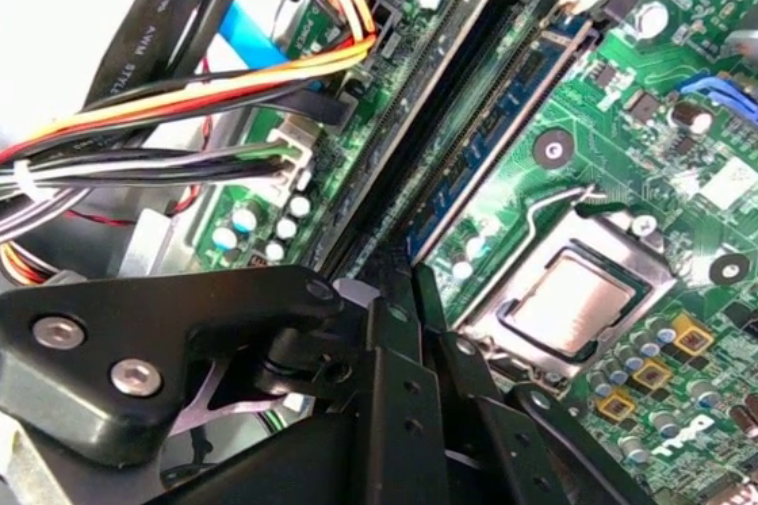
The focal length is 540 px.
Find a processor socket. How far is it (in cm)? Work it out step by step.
Location: (581, 287)
Opposite edges: (509, 354), (630, 237)
Size in the image = sqrt((630 - 509)**2 + (354 - 237)**2) = 168 px
Real size ~ 5.5 cm
Depth = focal length * real size / size in the image = 540 * 5.5 / 168 = 17.7 cm
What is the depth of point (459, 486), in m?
0.088
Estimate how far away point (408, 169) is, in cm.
16.4
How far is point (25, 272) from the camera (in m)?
0.164
